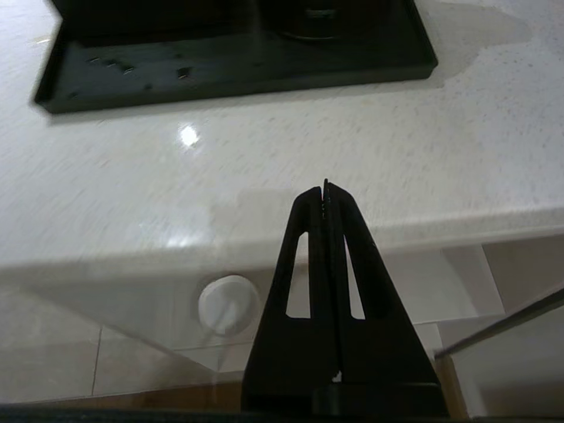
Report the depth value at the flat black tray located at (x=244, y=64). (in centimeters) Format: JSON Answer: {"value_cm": 34.7}
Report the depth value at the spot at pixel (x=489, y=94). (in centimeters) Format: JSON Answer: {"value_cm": 31.3}
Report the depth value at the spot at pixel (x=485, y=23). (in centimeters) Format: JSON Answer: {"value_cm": 35.6}
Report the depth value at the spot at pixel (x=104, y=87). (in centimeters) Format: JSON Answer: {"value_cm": 34.6}
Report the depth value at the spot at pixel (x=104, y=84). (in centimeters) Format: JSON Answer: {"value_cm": 34.9}
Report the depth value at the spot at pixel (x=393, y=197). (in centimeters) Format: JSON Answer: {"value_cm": 27.4}
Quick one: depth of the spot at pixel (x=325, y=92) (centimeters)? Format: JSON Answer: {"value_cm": 31.7}
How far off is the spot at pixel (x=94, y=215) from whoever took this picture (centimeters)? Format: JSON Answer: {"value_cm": 27.8}
